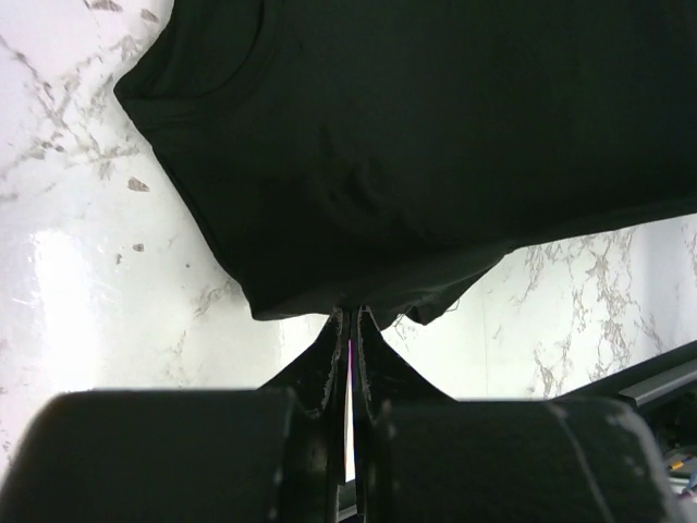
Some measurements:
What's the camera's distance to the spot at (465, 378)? Around 0.345m
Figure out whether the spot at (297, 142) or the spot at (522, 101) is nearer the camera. The spot at (297, 142)
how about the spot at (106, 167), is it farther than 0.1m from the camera Yes
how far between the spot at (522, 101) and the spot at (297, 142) Around 0.172m
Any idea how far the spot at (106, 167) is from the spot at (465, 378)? Around 0.290m
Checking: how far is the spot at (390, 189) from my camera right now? Around 0.275m
